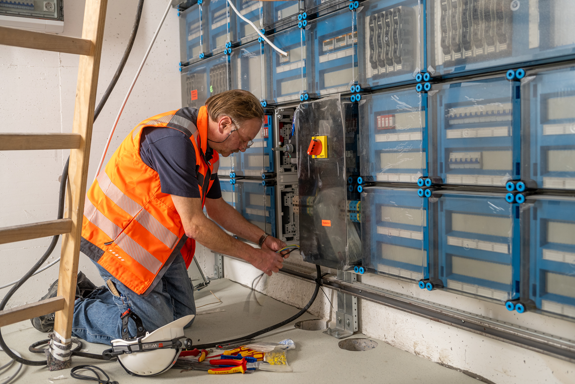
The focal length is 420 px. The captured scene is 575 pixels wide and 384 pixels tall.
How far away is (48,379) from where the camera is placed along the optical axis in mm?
1702

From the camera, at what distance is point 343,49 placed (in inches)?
76.3

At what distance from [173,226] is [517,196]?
1334 millimetres

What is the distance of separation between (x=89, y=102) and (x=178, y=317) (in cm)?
133

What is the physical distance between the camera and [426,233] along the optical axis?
5.38ft

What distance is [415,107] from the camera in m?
1.64

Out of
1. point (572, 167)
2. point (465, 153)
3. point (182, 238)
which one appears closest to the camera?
point (572, 167)

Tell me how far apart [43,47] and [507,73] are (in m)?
1.38

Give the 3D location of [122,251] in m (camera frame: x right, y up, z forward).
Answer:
(-0.70, -0.25, 1.78)

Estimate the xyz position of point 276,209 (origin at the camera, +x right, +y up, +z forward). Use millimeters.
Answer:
(-65, -100, 2467)

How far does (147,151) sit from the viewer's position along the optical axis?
5.80 ft

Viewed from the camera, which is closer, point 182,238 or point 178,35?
point 182,238

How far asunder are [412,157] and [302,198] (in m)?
0.61

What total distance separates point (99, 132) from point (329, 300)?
187cm

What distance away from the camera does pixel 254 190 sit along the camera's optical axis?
8.59 feet

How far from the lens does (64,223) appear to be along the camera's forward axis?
1280 mm

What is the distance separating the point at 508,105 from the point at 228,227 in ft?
4.77

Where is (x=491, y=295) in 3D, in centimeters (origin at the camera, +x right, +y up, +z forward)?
(71, -36, 146)

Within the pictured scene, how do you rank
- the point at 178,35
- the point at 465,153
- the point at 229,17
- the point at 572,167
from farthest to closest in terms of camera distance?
1. the point at 178,35
2. the point at 229,17
3. the point at 465,153
4. the point at 572,167

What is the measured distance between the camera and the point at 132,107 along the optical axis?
9.76ft

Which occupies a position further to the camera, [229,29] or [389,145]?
[229,29]

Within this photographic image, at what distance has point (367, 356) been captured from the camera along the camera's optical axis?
183 cm

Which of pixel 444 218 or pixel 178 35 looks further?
pixel 178 35
